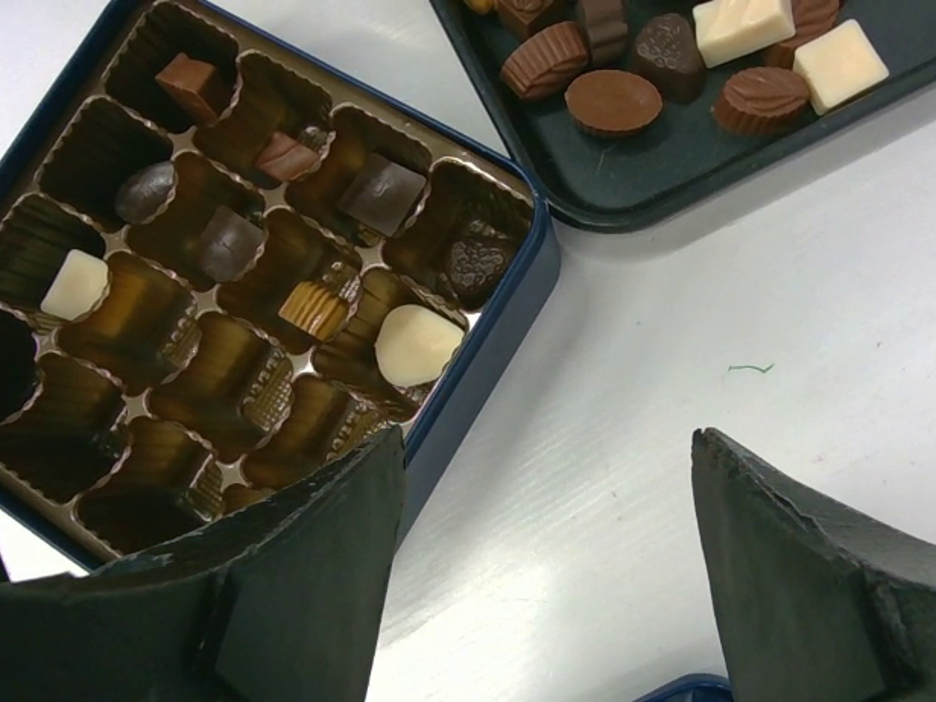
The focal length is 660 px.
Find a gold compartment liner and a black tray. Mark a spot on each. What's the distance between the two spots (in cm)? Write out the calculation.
Gold compartment liner: at (173, 401), depth ≈ 23.2 cm
Black tray: at (616, 183), depth ≈ 26.7 cm
Difference in the image plane ≈ 18.2 cm
Depth difference = 26.7 - 23.2 = 3.5 cm
Total distance = √(difference in the image plane² + depth difference²) = √(18.2² + 3.5²) = 18.5 cm
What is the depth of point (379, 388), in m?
0.244
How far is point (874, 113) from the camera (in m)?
0.260
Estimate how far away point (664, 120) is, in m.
0.270
